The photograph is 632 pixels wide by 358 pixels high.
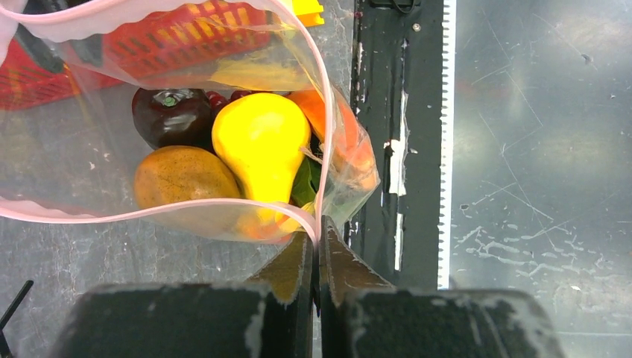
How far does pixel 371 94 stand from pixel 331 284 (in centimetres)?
38.8

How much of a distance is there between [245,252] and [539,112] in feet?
1.394

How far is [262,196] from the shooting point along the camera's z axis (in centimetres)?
21.3

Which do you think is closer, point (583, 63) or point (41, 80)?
point (41, 80)

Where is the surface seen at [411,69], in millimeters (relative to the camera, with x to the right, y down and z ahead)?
(121, -147, 429)

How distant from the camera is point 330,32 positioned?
0.442 meters

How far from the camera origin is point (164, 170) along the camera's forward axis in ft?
0.613

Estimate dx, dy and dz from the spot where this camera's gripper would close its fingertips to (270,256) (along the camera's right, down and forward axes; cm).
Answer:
(-6.5, 8.0, 27.0)

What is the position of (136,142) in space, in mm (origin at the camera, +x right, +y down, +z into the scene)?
(-253, -51, 440)

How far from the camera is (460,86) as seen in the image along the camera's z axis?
1.393 ft

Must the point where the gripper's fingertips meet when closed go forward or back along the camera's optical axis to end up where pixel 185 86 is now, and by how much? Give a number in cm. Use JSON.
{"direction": "forward", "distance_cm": 7.5}

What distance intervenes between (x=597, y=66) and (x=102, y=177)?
67.7cm

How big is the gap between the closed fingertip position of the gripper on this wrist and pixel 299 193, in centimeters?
8.4

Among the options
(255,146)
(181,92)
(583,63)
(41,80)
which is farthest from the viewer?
(583,63)

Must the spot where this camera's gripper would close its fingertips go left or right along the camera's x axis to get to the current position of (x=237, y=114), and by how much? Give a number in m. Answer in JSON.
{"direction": "left", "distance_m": 0.052}

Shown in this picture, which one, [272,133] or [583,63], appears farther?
[583,63]

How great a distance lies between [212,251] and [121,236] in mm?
128

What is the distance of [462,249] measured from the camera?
40.6 centimetres

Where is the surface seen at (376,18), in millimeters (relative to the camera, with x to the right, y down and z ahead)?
(76, -221, 439)

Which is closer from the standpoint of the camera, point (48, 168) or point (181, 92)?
point (181, 92)

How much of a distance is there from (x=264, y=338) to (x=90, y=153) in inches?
20.30

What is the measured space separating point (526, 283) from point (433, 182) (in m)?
0.169

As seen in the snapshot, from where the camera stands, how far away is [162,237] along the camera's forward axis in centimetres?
42.7

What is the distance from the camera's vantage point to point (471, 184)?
0.413 meters

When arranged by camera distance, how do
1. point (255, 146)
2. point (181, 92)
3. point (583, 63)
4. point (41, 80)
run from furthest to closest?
point (583, 63) > point (41, 80) > point (181, 92) > point (255, 146)

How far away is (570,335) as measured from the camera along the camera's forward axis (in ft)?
1.286

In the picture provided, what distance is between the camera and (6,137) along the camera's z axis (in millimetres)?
449
